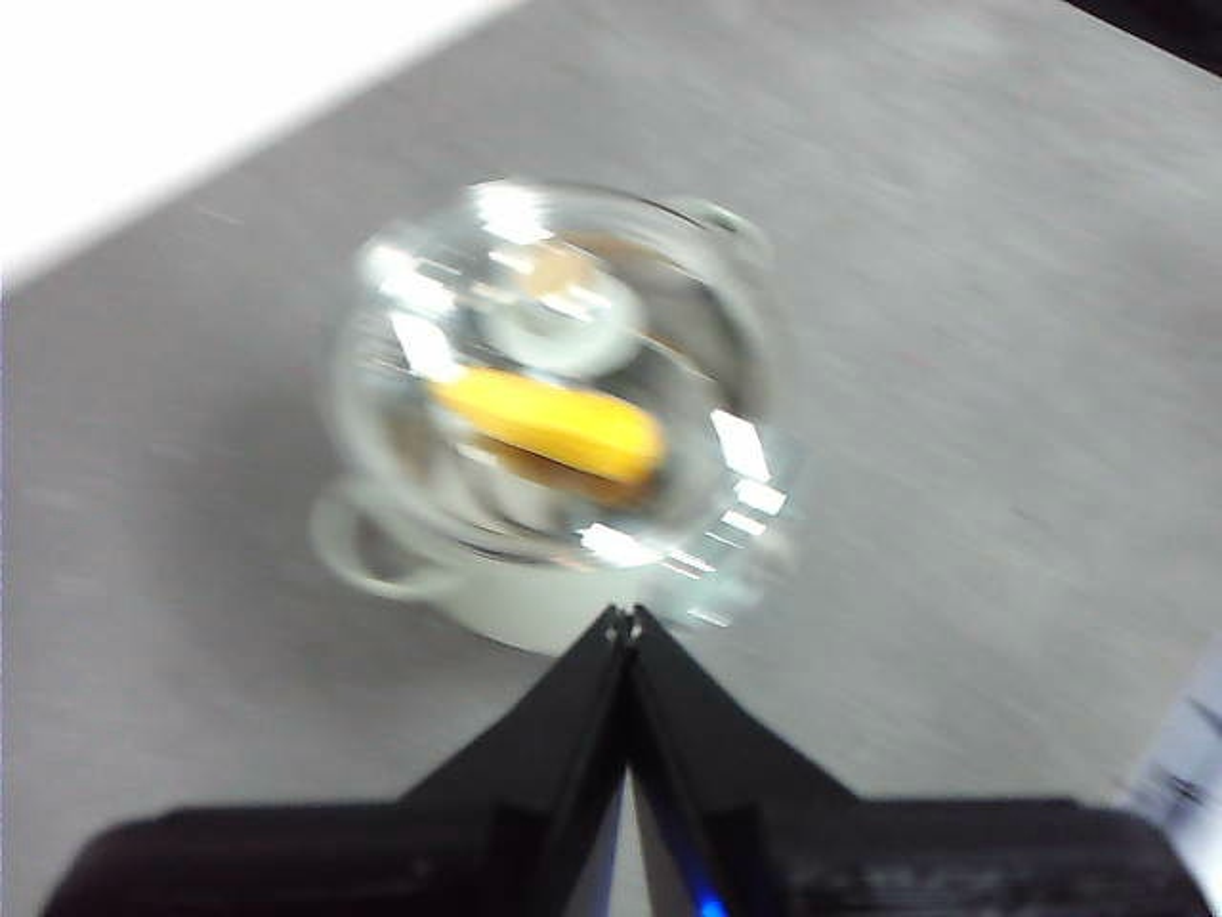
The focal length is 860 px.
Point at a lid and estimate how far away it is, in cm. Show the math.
Position in the image: (554, 362)
Edges: (333, 362), (770, 385)
Apparent size = √((770 - 333)² + (385 - 362)²) = 438 px
Real size ≈ 23.2 cm
Distance from the camera = focal length × real size / apparent size = 860 × 23.2 / 438 = 45.6 cm
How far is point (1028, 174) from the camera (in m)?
0.720
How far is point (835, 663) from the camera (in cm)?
51.2
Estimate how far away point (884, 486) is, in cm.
57.2
